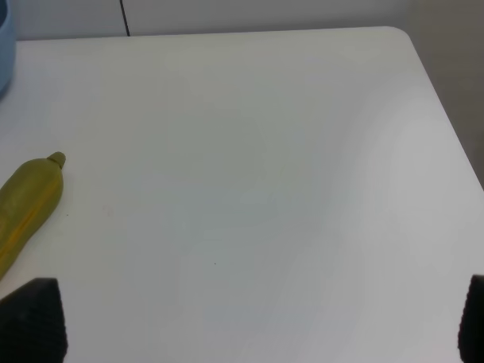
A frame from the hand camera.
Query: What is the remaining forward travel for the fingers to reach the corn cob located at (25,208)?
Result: 31.8cm forward.
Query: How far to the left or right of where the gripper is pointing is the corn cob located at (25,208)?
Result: Approximately 20.6cm to the left.
